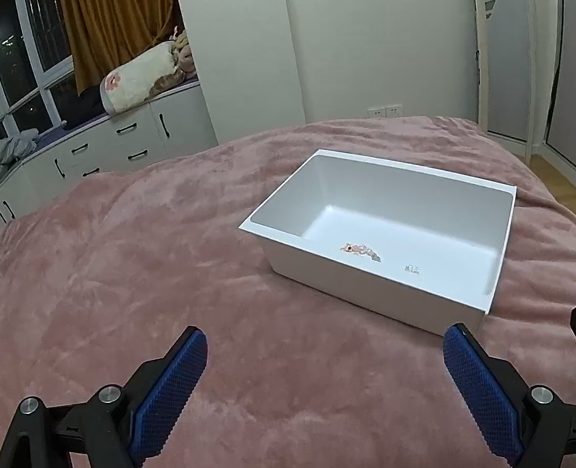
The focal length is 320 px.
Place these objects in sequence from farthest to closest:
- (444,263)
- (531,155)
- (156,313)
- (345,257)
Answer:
(531,155) > (156,313) > (444,263) > (345,257)

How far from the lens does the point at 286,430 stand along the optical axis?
0.28 m

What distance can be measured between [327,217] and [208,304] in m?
0.23

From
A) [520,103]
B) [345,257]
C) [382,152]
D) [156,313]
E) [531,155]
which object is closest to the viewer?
[345,257]

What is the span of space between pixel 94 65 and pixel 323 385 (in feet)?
7.64

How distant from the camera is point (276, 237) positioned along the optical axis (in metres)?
0.35

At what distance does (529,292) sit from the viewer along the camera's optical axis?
0.975ft

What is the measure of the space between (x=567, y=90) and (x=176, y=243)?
1883 mm

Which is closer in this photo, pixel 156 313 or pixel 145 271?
pixel 156 313

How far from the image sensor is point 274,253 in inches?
15.88

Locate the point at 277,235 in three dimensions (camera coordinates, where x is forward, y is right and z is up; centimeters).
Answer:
(35.5, -1.2, -0.2)

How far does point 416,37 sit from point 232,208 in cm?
116.7

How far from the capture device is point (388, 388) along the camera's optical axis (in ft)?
0.93

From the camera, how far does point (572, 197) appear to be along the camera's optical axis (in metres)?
1.15

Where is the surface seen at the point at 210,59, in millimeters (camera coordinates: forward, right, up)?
(1066, -309, 661)

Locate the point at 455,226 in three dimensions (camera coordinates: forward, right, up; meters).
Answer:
(0.389, 0.225, 0.010)

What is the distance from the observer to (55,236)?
571mm

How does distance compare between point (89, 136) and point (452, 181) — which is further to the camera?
point (89, 136)

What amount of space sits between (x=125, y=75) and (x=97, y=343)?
1444 mm

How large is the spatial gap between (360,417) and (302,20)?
1.30 meters

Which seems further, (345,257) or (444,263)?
(444,263)

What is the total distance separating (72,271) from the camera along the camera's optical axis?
1.700ft

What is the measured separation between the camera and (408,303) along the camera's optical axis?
29.8 cm
